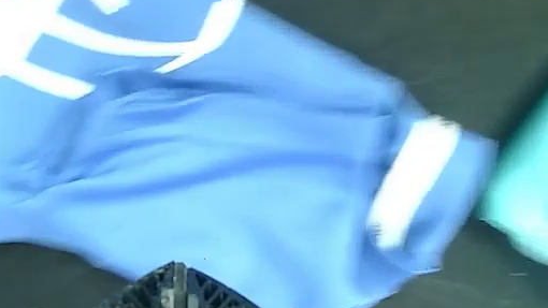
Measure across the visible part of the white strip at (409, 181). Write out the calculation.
Actual size ≈ 1.9 cm
Endpoints: (389, 170), (428, 191)
Size in the image = √((428 - 389)² + (191 - 170)²) = 44 px
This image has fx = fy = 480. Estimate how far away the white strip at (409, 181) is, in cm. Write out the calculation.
Distance from the camera = focal length · actual size / size in the image = 480 · 1.9 / 44 = 20.7 cm
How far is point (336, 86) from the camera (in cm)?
18.5
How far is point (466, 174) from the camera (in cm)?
19.8
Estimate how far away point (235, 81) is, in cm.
18.6
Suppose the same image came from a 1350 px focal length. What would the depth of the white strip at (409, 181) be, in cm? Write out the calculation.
Distance from the camera = focal length · actual size / size in the image = 1350 · 1.9 / 44 = 58.3 cm
